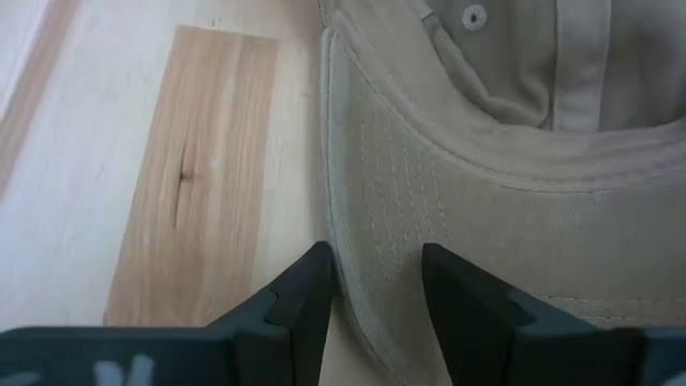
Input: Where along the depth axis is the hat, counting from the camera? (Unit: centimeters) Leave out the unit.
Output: 12.0
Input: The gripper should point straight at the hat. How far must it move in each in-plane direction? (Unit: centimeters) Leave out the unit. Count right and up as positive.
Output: [+4.5, +4.3]
